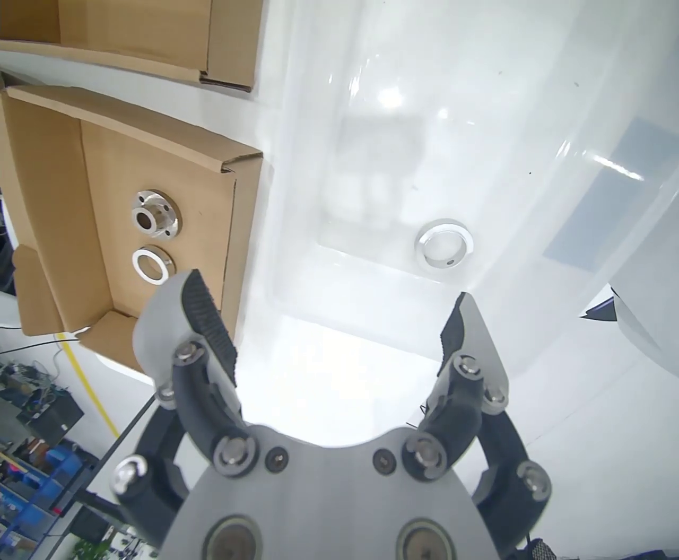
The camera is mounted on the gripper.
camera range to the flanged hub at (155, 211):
25.9 cm
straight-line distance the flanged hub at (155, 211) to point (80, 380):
312.3 cm
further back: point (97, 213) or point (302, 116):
point (97, 213)
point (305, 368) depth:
37.3 cm
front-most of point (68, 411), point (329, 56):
point (329, 56)
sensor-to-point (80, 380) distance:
224.5 cm
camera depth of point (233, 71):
16.5 cm
